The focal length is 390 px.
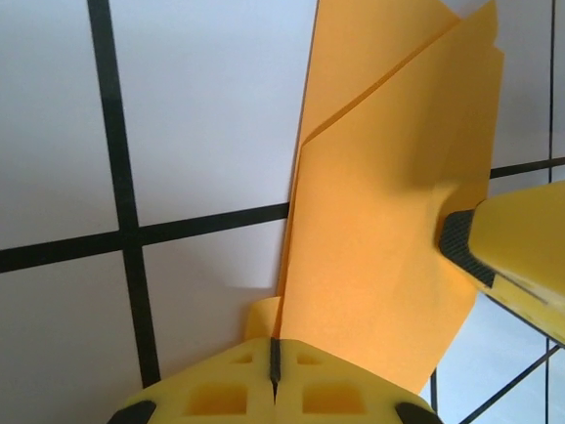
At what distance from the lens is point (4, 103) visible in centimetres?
6.3

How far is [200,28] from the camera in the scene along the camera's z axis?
8.3 cm

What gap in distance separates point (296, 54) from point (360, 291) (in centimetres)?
6.9

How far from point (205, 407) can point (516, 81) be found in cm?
17.4

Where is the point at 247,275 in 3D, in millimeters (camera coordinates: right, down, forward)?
(-8, 16, 93)

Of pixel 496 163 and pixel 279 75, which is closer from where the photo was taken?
pixel 279 75

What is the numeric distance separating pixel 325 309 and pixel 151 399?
56 mm

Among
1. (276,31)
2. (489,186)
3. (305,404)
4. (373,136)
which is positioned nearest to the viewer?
(305,404)

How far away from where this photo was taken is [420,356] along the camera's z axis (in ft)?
0.45

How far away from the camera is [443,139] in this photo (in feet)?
0.45

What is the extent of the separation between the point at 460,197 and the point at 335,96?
0.229 feet

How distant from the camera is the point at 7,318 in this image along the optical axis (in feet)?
0.21

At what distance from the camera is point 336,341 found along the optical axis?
11.1 centimetres

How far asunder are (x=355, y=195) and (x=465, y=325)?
0.275ft

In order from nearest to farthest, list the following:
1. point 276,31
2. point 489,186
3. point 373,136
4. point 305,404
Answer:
1. point 305,404
2. point 276,31
3. point 373,136
4. point 489,186

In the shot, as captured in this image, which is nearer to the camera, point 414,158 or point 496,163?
point 414,158

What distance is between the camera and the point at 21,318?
6.6 cm

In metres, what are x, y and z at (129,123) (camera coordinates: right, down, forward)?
(-0.030, -0.017, 0.075)

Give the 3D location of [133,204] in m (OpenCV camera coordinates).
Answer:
(-0.030, -0.001, 0.077)

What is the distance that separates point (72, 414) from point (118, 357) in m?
0.01

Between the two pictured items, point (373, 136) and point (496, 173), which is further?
point (496, 173)

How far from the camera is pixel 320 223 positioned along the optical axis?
0.10 metres

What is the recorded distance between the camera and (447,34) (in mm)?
134
